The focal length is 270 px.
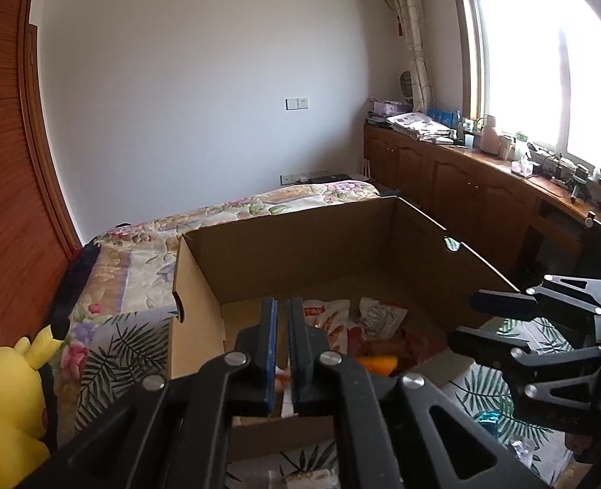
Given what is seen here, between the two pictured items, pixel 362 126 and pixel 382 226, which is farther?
pixel 362 126

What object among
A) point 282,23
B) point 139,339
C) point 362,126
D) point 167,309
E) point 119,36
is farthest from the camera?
point 362,126

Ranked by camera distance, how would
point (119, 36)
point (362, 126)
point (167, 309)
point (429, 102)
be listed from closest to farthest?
point (167, 309) → point (119, 36) → point (429, 102) → point (362, 126)

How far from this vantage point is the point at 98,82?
3.835 ft

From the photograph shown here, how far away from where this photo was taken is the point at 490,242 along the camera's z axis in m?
1.184

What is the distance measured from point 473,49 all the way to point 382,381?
82.90 inches

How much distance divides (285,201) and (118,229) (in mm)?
830

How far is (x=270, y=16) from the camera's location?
1.365 meters

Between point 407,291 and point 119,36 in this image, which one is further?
point 119,36

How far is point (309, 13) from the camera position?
1423mm

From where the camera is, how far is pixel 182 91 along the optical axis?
4.815 ft

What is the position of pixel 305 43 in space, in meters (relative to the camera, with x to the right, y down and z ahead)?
(0.064, -1.478, 1.558)

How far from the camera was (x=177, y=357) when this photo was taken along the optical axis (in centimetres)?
16.3

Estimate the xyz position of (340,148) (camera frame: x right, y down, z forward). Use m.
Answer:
(0.347, -0.799, 2.114)

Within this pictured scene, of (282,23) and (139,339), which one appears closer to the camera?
(139,339)

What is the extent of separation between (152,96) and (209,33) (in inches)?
23.32

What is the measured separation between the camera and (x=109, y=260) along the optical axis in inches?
32.01

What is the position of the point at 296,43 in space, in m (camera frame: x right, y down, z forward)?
(-0.003, -1.462, 1.541)

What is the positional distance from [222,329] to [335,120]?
201.8cm

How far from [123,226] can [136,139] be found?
31.07 inches

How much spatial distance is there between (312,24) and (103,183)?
6.519ft

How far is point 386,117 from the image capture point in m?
1.788

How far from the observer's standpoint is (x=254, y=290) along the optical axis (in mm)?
369
